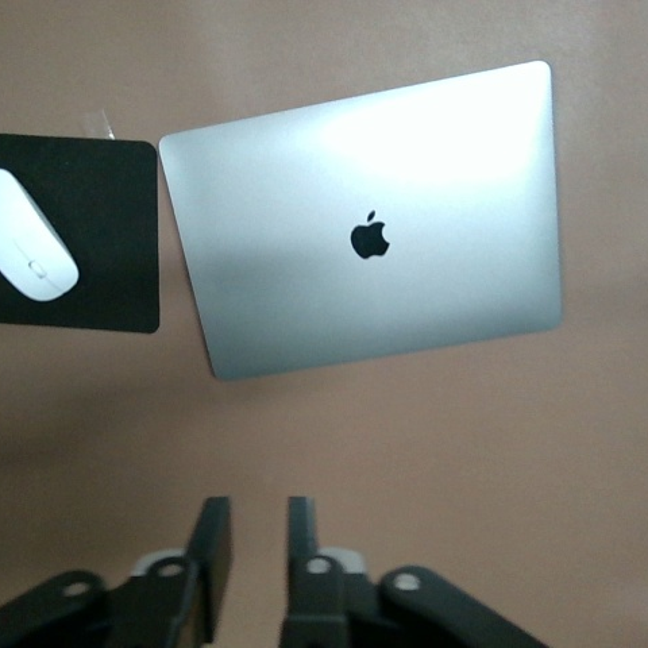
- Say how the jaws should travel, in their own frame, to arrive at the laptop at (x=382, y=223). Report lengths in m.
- Right 0.084 m, up 0.125 m and forward 0.275 m.
